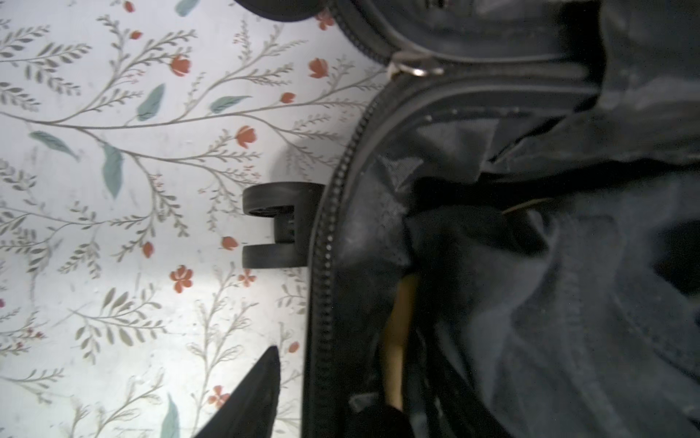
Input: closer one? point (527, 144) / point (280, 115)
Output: Point (527, 144).
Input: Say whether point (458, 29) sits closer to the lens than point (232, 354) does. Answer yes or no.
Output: Yes.
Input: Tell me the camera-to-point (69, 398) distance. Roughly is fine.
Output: Around 16 centimeters.
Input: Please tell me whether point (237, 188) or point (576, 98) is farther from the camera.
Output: Point (237, 188).
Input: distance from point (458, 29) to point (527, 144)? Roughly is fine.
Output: Around 5 centimeters.
